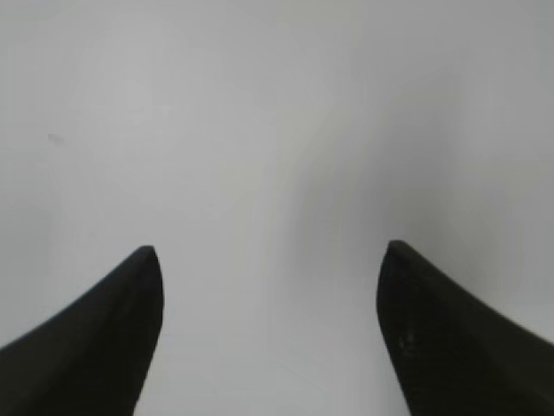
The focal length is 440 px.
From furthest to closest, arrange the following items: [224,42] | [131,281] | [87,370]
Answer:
[224,42] > [131,281] > [87,370]

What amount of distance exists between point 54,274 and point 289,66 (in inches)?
8.55

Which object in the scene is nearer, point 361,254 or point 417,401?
point 417,401

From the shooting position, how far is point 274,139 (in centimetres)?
29.0

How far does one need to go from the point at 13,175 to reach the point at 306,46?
0.687 feet

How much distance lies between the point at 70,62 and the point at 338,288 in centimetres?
23.5

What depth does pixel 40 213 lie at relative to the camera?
0.300 meters

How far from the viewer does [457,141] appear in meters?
0.294

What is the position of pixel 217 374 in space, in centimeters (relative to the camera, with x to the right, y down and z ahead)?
(-4.6, 12.7, 34.2)

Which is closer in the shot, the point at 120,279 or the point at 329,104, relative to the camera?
the point at 120,279

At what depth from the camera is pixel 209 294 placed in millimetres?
322

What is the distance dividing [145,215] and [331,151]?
0.135 meters

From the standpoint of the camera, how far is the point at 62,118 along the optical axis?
11.10 inches

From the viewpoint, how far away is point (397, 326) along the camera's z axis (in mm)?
111

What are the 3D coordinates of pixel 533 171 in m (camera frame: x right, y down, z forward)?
(0.177, -0.025, 0.302)

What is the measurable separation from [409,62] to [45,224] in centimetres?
26.6

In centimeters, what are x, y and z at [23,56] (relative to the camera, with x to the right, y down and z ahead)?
(-15.7, -9.4, 27.0)

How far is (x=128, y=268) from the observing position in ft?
0.335

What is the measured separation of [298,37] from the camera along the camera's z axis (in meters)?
0.272

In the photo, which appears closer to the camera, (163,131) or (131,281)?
(131,281)

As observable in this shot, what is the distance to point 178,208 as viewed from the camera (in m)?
0.302

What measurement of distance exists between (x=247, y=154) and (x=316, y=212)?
6.3cm

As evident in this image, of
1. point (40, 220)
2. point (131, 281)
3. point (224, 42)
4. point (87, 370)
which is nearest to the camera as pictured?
point (87, 370)
